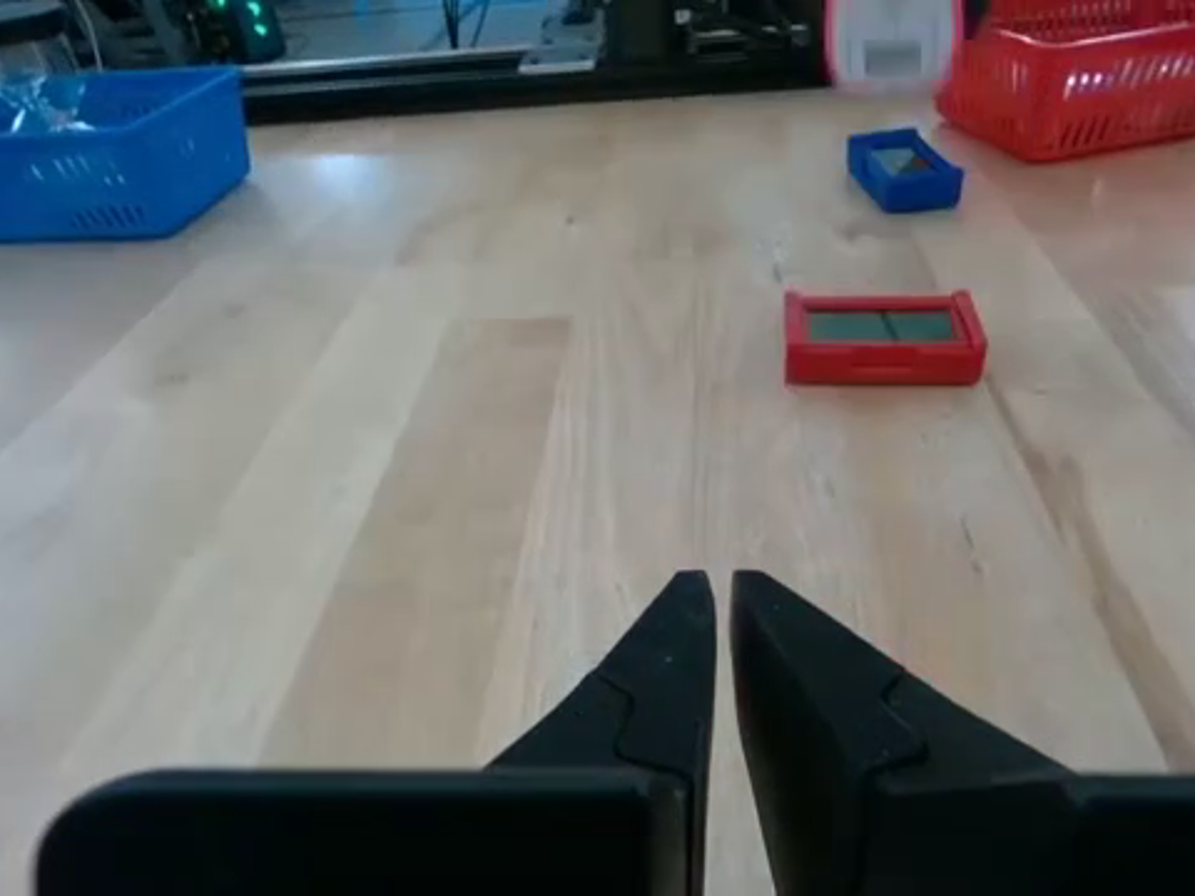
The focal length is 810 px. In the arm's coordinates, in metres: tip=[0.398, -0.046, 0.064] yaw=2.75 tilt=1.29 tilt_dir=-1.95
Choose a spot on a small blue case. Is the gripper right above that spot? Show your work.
Small blue case: at (904, 165)
Going straight down, the gripper lands at: (717, 855)
Error right in the picture ~ 0.110 m
Error up in the picture ~ 0.306 m
Picture right, in the arm's axes = (cos(yaw), sin(yaw)) = (cos(2.75), sin(2.75)) = (-0.924, 0.382)
Picture up, in the arm's axes = (-sin(yaw), cos(yaw)) = (-0.382, -0.924)
Move = error right * picture right + error up * picture up = 0.110 * (-0.924, 0.382) + 0.306 * (-0.382, -0.924) = (-0.219, -0.241) m
Target = tip + move = (0.398, -0.046) + (-0.219, -0.241) = (0.179, -0.287) m
Distance to move = sqrt((-0.219)**2 + (-0.241)**2) = 0.326 m
Lined up (within 0.02 m)? 0.326 >= 0.02, so no
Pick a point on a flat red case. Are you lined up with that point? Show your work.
Flat red case: at (882, 337)
Going straight down, the gripper lands at: (717, 855)
Error right in the picture ~ 0.065 m
Error up in the picture ~ 0.155 m
Picture right, in the arm's axes = (cos(yaw), sin(yaw)) = (cos(2.75), sin(2.75)) = (-0.924, 0.382)
Picture up, in the arm's axes = (-sin(yaw), cos(yaw)) = (-0.382, -0.924)
Move = error right * picture right + error up * picture up = 0.065 * (-0.924, 0.382) + 0.155 * (-0.382, -0.924) = (-0.119, -0.118) m
Target = tip + move = (0.398, -0.046) + (-0.119, -0.118) = (0.279, -0.164) m
Distance to move = sqrt((-0.119)**2 + (-0.118)**2) = 0.168 m
Lined up (within 0.02 m)? 0.168 >= 0.02, so no
